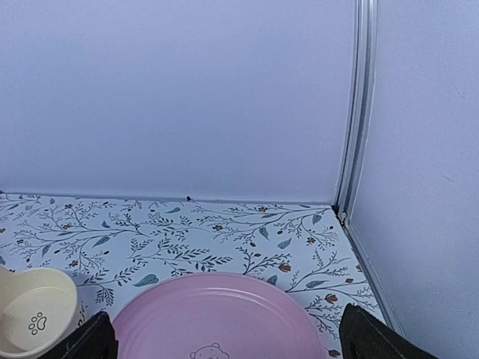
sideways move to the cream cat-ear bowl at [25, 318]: 22.6 centimeters left.
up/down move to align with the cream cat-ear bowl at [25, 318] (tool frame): 14.0 centimeters down.
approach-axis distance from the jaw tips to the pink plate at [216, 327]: 10.1 centimeters.
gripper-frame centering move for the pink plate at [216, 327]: 1.0 centimeters left; 14.0 centimeters down.
